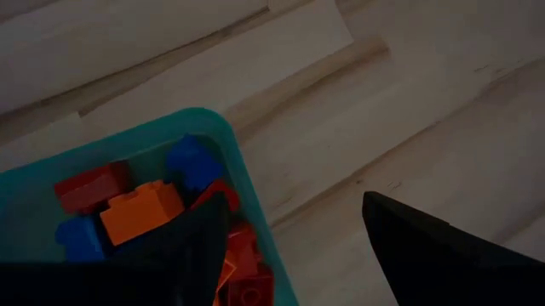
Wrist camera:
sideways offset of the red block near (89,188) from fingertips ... left 12 centimetres
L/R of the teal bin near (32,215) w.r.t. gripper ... left
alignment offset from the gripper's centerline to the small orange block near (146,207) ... left 8 centimetres; down 2 centimetres
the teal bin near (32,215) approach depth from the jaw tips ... 5 centimetres
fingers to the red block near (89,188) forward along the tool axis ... 4 centimetres
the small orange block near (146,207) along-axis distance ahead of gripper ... 3 centimetres
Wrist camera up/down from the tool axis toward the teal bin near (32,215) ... down
